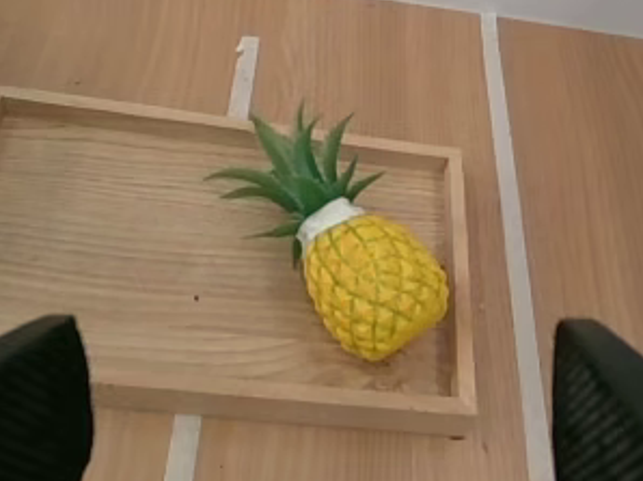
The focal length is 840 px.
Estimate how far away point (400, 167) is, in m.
0.484
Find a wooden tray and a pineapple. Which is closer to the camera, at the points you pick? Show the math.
Wooden tray: pixel (76, 208), depth ~ 42.3 cm
Pineapple: pixel (374, 281), depth ~ 36.9 cm
Depths: 36.9 < 42.3
Answer: pineapple
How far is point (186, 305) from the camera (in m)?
0.401
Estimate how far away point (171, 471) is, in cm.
35.8
